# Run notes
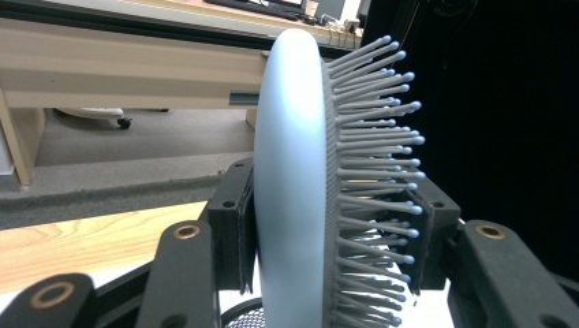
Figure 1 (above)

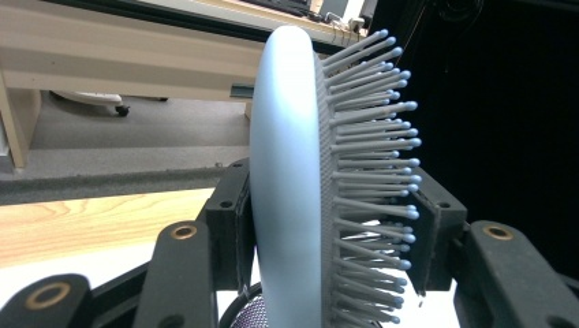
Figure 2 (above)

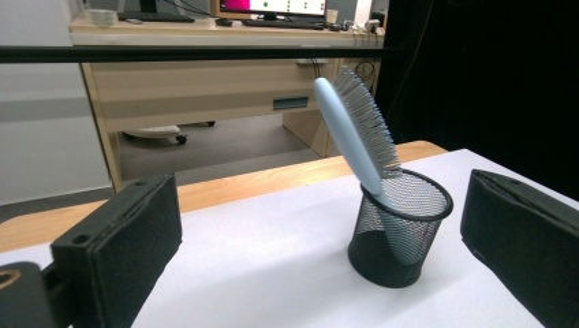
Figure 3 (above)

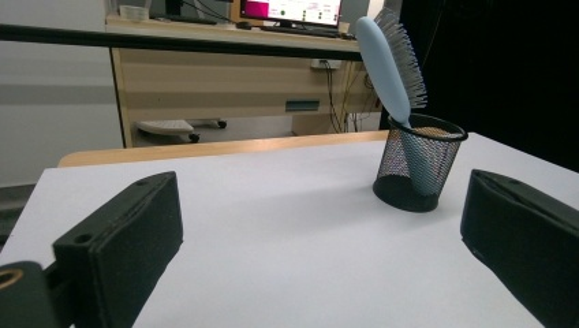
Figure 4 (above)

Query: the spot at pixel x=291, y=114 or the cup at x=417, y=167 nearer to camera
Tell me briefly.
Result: Closer: the cup at x=417, y=167
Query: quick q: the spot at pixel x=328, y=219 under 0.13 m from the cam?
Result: No.
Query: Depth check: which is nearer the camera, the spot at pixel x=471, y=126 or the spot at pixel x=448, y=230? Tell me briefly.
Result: The spot at pixel x=448, y=230 is in front.
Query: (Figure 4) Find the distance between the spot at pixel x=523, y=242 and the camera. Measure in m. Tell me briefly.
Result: The depth is 0.071 m.
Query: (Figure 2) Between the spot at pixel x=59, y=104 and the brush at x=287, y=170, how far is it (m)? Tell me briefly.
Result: It's about 1.956 m.
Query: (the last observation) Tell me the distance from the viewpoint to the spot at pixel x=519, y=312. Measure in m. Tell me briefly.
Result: 0.237 m, roughly.
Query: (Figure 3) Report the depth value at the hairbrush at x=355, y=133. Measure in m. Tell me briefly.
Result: I'd estimate 0.228 m.
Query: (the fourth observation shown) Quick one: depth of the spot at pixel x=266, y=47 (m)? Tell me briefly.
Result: It's roughly 1.112 m from the lens.
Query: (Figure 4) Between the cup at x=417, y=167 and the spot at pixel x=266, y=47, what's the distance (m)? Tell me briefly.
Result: They're about 0.926 m apart.
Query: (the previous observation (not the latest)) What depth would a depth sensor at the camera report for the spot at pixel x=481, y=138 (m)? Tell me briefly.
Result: Around 1.350 m.
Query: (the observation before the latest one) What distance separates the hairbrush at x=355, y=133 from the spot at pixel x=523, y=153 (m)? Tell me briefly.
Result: Straight line: 1.324 m.
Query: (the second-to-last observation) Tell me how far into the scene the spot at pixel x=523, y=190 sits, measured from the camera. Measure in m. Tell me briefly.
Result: 0.075 m from the camera.
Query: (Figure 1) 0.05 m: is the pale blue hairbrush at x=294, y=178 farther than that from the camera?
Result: Yes.
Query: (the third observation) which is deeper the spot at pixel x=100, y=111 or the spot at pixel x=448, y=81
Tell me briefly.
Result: The spot at pixel x=448, y=81 is deeper.
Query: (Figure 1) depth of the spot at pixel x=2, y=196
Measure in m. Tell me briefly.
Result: The camera is 1.086 m from the spot at pixel x=2, y=196.
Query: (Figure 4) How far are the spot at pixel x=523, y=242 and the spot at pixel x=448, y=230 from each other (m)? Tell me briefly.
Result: Estimated: 0.289 m.
